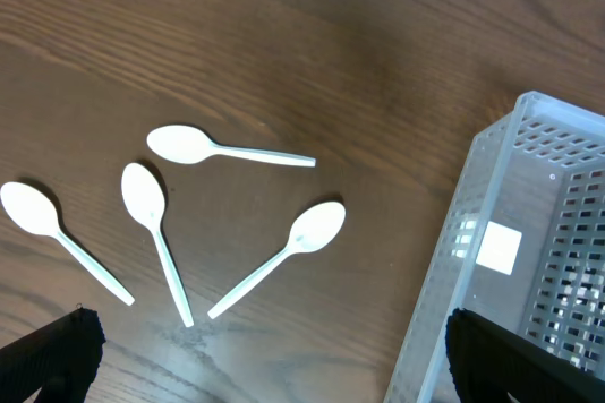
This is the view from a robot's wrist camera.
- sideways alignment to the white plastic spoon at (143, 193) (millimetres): left: 125
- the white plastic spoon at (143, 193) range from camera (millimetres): 364
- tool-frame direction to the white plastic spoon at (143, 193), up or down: down
